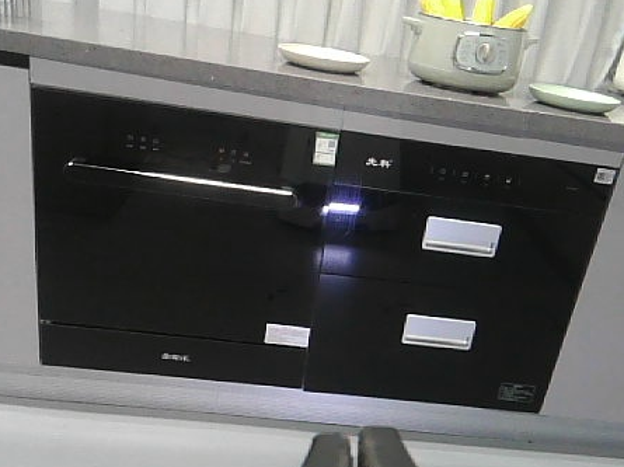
Say how far the black built-in oven located at (215, 246) is from the cream plate located at (320, 58). (in m)
=> 0.44 metres
Longest visible extent of the black built-in oven located at (215, 246)? (in m)
=> 1.15 metres
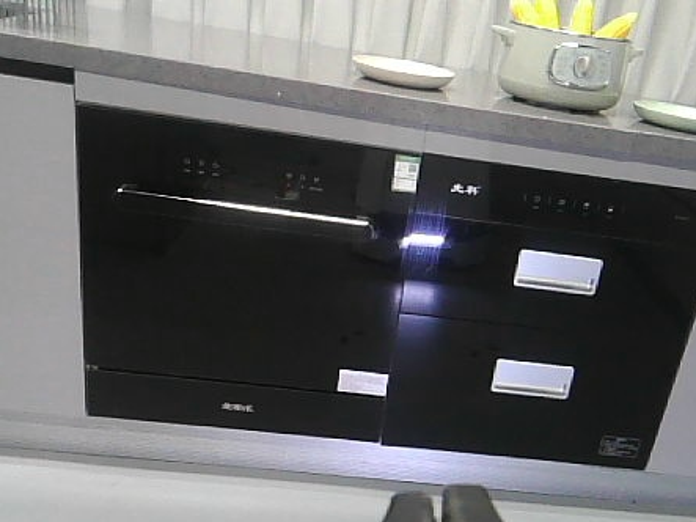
Say how far the cream plate located at (390, 69) is from the black built-in oven located at (285, 283). (in m)
=> 0.43 metres
